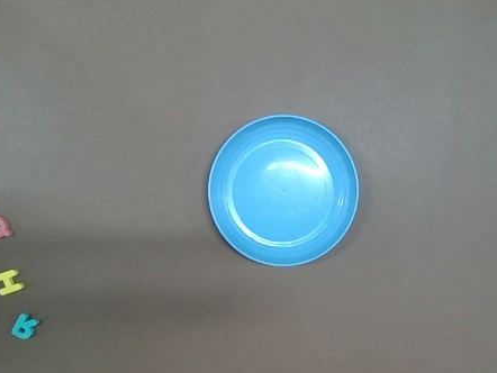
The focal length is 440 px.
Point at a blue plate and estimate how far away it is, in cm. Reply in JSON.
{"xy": [285, 179], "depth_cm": 58.7}
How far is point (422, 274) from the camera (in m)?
0.613
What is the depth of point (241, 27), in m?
0.563
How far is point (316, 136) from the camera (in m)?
0.572
